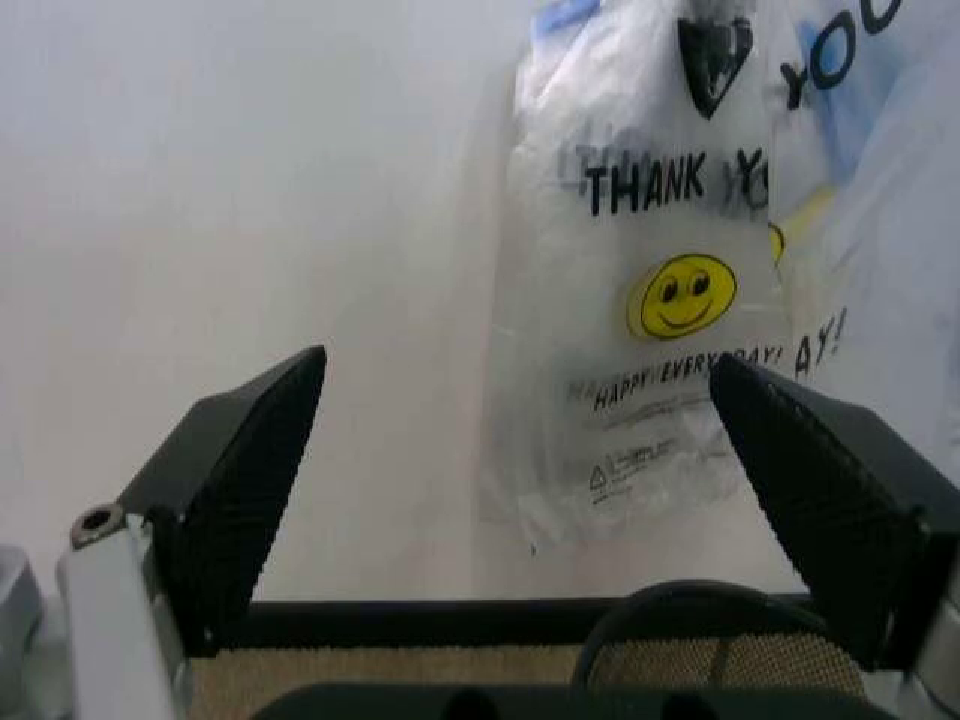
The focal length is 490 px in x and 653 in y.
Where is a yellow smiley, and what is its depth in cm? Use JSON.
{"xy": [692, 288], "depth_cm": 46.7}
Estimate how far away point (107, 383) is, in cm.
46.5
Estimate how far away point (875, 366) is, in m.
0.56
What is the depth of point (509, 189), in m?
0.39
